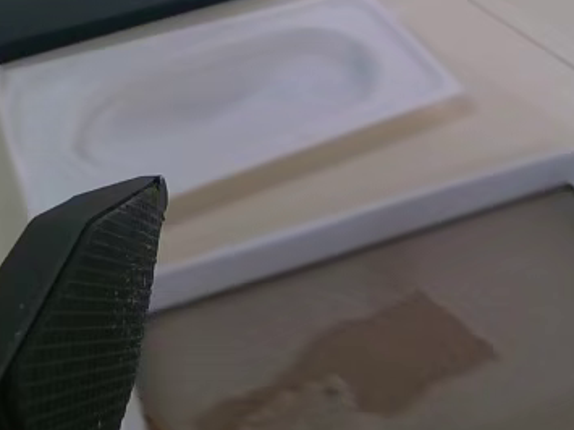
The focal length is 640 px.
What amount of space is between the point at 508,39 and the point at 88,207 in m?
0.255

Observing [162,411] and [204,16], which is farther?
[204,16]

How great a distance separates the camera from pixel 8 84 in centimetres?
25.8

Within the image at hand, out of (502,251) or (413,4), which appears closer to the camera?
(502,251)

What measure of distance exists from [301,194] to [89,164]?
7.8 cm

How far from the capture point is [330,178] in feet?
0.745

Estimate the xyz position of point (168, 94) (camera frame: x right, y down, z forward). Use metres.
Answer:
(-0.047, -0.049, 0.257)

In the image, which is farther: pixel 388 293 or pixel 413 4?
pixel 413 4

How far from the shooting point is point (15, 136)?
239 mm

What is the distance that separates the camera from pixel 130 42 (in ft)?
0.912

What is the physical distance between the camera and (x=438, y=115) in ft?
0.821

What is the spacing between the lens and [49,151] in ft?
0.777

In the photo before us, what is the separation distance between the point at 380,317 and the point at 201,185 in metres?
0.077

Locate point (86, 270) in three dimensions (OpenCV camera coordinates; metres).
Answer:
(-0.022, 0.006, 0.073)

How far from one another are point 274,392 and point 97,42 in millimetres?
179

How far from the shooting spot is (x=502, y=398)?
0.175 m

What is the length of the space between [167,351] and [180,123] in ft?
0.310

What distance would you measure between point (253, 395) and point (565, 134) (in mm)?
159

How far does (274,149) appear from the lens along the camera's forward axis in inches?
9.21

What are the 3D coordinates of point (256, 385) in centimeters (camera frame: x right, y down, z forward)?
(-0.8, 4.7, 18.3)

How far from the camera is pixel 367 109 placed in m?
0.250
